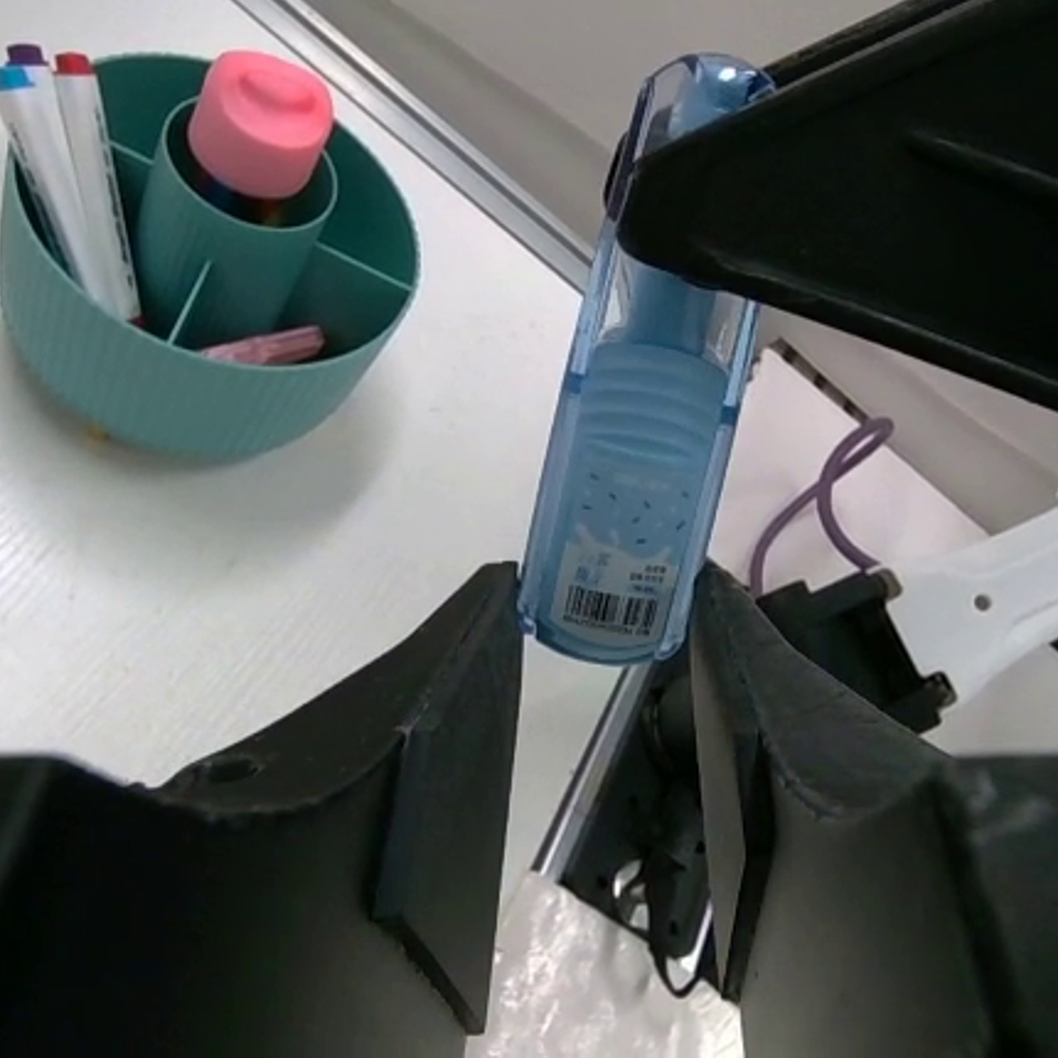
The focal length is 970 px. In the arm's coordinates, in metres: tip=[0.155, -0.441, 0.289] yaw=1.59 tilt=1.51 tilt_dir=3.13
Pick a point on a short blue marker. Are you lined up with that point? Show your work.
Short blue marker: at (650, 444)
Spot straight below the gripper: (606, 586)
Error right in the picture ~ -0.008 m, after correcting for the viewing angle (in raw pixels, the point is right of the landing spot)
Error up in the picture ~ 0.008 m
Picture right, in the arm's axes = (cos(yaw), sin(yaw)) = (cos(1.59), sin(1.59)) = (-0.019, 1.000)
Picture up, in the arm's axes = (-sin(yaw), cos(yaw)) = (-1.000, -0.019)
Move = error right * picture right + error up * picture up = -0.008 * (-0.019, 1.000) + 0.008 * (-1.000, -0.019) = (-0.008, -0.008) m
New position = tip + move = (0.155, -0.441) + (-0.008, -0.008) = (0.147, -0.449) m
Length of the move = sqrt((-0.008)**2 + (-0.008)**2) = 0.011 m
Lined up (within 0.02 m)? 0.011 < 0.02, so yes
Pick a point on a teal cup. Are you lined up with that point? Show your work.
Teal cup: at (146, 389)
Spot straight below the gripper: (606, 586)
Error right in the picture ~ -0.074 m
Error up in the picture ~ 0.151 m
Picture right, in the arm's axes = (cos(yaw), sin(yaw)) = (cos(1.59), sin(1.59)) = (-0.019, 1.000)
Picture up, in the arm's axes = (-sin(yaw), cos(yaw)) = (-1.000, -0.019)
Move = error right * picture right + error up * picture up = -0.074 * (-0.019, 1.000) + 0.151 * (-1.000, -0.019) = (-0.150, -0.077) m
New position = tip + move = (0.155, -0.441) + (-0.150, -0.077) = (0.005, -0.518) m
Length of the move = sqrt((-0.150)**2 + (-0.077)**2) = 0.169 m
Lined up (within 0.02 m)? 0.169 >= 0.02, so no
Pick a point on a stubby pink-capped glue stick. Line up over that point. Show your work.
Stubby pink-capped glue stick: at (257, 124)
Spot straight below the gripper: (606, 586)
Error right in the picture ~ -0.070 m
Error up in the picture ~ 0.205 m
Picture right, in the arm's axes = (cos(yaw), sin(yaw)) = (cos(1.59), sin(1.59)) = (-0.019, 1.000)
Picture up, in the arm's axes = (-sin(yaw), cos(yaw)) = (-1.000, -0.019)
Move = error right * picture right + error up * picture up = -0.070 * (-0.019, 1.000) + 0.205 * (-1.000, -0.019) = (-0.204, -0.074) m
New position = tip + move = (0.155, -0.441) + (-0.204, -0.074) = (-0.049, -0.515) m
Length of the move = sqrt((-0.204)**2 + (-0.074)**2) = 0.217 m
Lined up before moving (within 0.02 m)? 0.217 >= 0.02, so no
